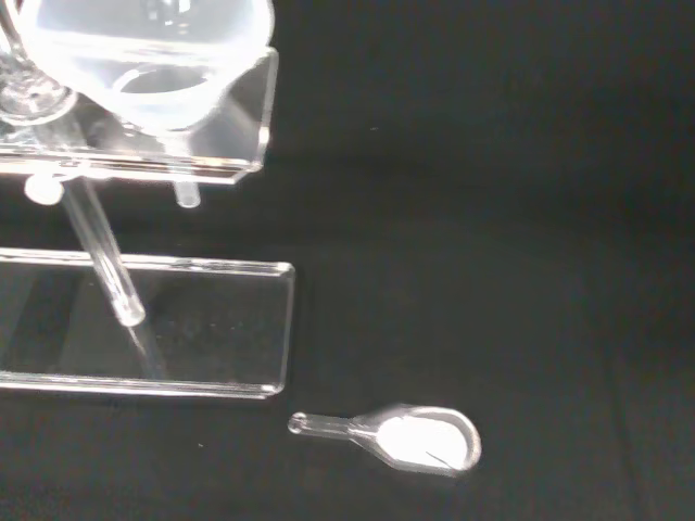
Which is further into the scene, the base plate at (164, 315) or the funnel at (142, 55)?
the base plate
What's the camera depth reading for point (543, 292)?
453 millimeters
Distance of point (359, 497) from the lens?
365 millimeters
